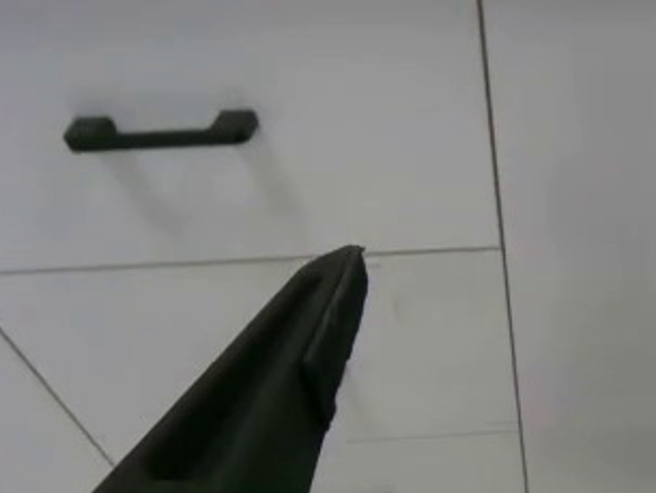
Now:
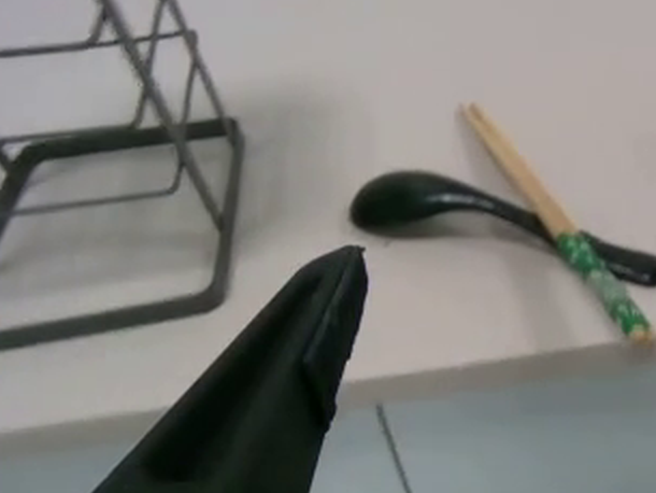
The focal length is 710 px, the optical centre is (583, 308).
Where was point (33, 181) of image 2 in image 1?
out of view
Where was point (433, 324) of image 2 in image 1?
out of view
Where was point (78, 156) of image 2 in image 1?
out of view
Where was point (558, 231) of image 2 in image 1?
out of view
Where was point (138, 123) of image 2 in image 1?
out of view
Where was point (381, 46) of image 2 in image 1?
out of view
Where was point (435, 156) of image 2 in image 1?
out of view
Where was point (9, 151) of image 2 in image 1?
out of view
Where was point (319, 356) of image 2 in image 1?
on the gripper
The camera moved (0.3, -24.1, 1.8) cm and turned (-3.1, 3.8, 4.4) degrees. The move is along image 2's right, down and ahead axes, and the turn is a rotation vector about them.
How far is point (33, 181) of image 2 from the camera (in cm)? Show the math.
In image 1: out of view, so can't triangulate
Depth by eye ~ 38.1 cm
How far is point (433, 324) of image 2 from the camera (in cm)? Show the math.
In image 1: out of view, so can't triangulate
Depth by eye ~ 30.5 cm
